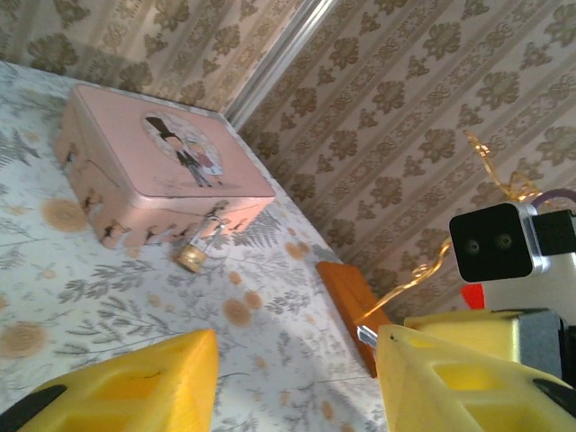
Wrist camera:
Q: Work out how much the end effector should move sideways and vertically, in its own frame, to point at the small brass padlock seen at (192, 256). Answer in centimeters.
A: Move 12.3 centimeters to the left and 15.8 centimeters down.
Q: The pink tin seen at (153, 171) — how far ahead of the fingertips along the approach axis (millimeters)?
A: Something like 290 millimeters.
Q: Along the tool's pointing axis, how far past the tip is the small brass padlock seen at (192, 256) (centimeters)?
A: Looks like 29.1 centimeters.
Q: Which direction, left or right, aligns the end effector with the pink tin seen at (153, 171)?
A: It's left for the pink tin seen at (153, 171).
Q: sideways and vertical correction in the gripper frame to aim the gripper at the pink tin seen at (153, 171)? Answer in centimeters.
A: Aligning the claw with the pink tin seen at (153, 171) in the tool frame takes 15.1 centimeters to the left and 4.9 centimeters down.
